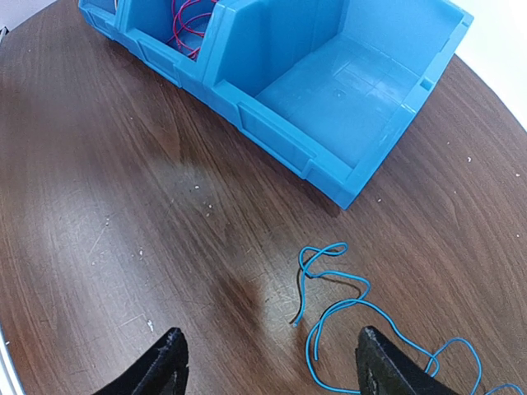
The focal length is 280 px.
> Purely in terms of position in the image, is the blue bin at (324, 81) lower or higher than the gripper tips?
higher
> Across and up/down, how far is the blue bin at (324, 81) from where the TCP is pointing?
right by 60 mm / up by 87 mm
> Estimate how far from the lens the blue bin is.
284 mm
